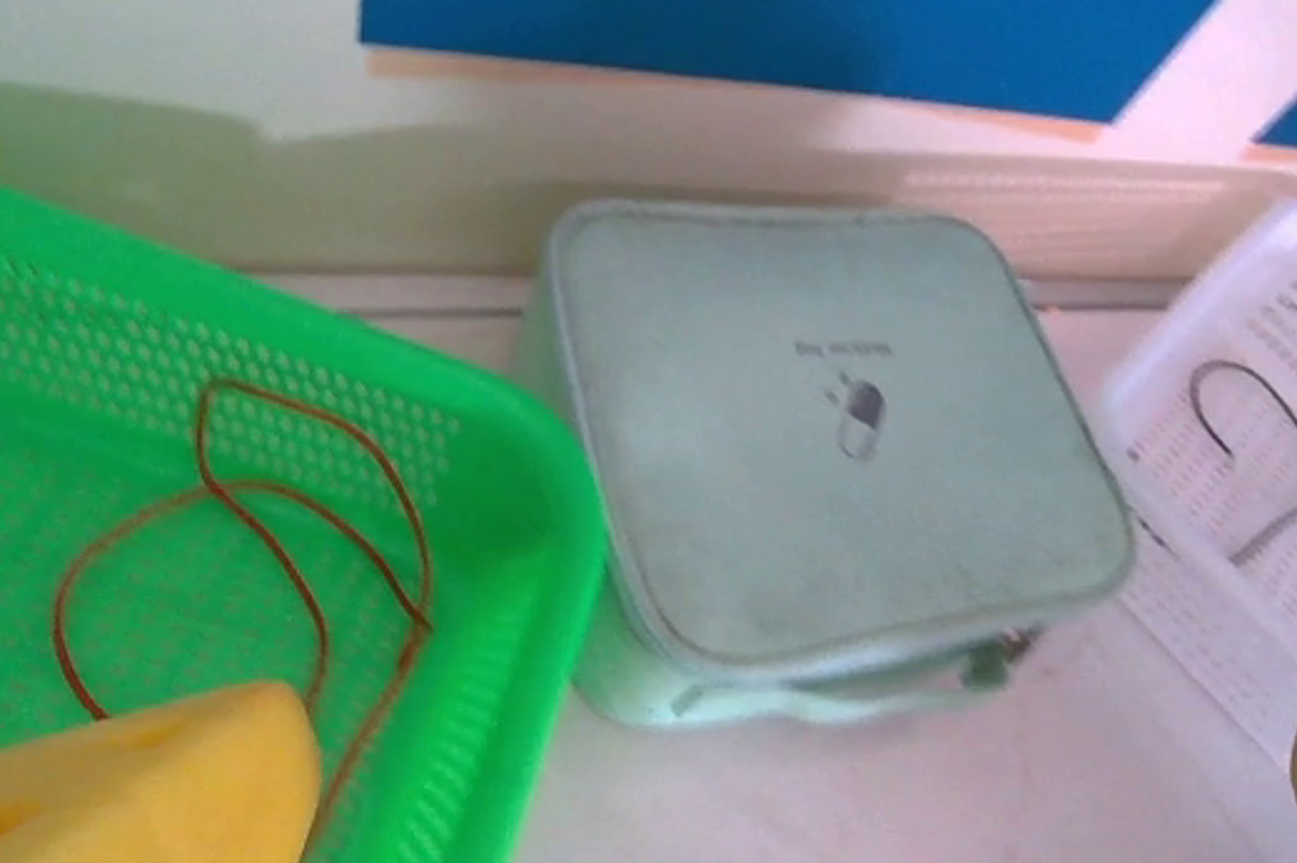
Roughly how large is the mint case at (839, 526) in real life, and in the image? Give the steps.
Real size: about 23.9 cm
Edges: (787, 208), (870, 716)
Size in pixels = sqrt((870 - 787)^2 + (716 - 208)^2) = 515 px
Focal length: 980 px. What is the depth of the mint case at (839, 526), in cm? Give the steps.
Distance from the camera = focal length * real size / size in pixels = 980 * 23.9 / 515 = 45.5 cm
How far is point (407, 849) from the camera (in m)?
0.311
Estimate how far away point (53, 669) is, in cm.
34.3
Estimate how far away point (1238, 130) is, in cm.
62.8
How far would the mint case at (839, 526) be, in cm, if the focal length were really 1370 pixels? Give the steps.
Distance from the camera = focal length * real size / size in pixels = 1370 * 23.9 / 515 = 63.6 cm
